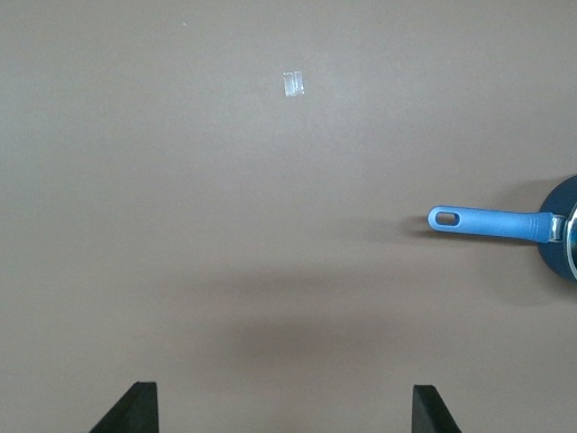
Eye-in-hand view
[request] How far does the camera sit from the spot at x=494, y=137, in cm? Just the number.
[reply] 56.6
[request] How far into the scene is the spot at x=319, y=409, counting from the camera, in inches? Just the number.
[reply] 24.5
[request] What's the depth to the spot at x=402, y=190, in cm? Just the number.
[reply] 58.2
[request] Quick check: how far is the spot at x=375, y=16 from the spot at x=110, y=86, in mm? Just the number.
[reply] 358
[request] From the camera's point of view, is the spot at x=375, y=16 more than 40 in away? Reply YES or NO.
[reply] NO
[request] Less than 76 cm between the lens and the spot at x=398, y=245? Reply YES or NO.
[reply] YES
